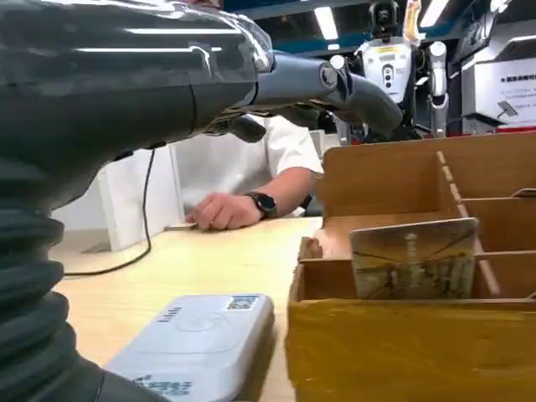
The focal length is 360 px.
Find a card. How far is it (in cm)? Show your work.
Pixel: (414, 259)
Opposite edges: (352, 262), (475, 257)
Size in the image = √((475 − 352)² + (262 − 257)²) = 123 px
True size ≈ 5.5 cm
Distance from the camera = focal length × true size / size in the image = 360 × 5.5 / 123 = 16.1 cm
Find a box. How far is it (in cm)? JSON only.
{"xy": [466, 356], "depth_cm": 16.2}
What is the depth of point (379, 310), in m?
0.165
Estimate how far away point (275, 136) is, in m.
0.903
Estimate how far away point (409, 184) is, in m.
0.304
